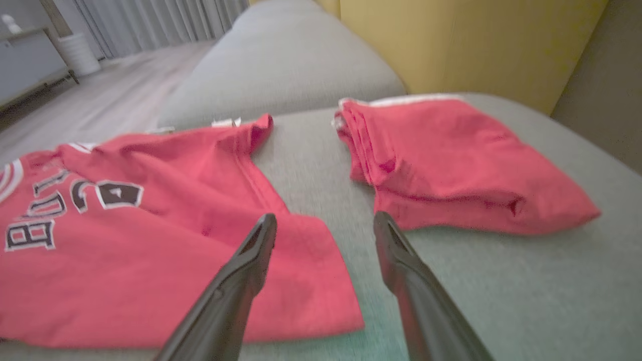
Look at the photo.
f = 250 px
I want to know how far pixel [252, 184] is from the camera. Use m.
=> 0.221 m
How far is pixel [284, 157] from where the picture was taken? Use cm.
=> 26.5 cm
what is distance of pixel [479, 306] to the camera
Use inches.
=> 5.5 in
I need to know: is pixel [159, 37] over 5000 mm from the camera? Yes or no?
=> No
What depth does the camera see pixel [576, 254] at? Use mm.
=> 156 mm
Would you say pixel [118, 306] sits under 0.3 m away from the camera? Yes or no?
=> Yes
